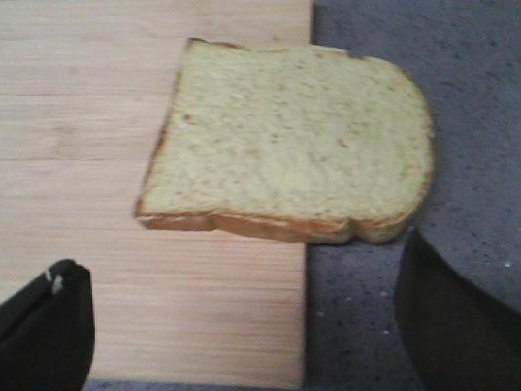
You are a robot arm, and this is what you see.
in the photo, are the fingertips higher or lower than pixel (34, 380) Higher
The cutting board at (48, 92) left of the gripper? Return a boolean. True
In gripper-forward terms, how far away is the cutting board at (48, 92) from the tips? ~20 centimeters
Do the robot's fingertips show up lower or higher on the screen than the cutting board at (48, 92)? Lower
